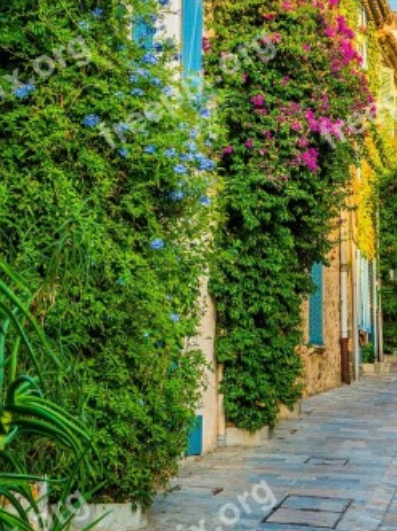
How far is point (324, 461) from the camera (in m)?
9.844
